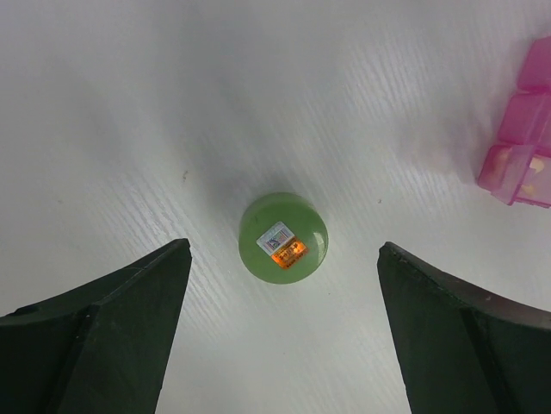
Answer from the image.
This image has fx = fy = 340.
Prompt: Quick check: fingertips to the pink pill box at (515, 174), along the approach axis, how far?
Response: Estimated 4.4 cm.

Prompt: How far away does the green plastic bottle sit from the point where this was shot?
Response: Roughly 17.9 cm.

Prompt: Is the gripper's aim off the green plastic bottle by no more than 3.3 cm? True or false?
Response: true

Prompt: Sideways, where's the pink pill box compared to the fingertips?
Response: From here, 12.1 cm right.

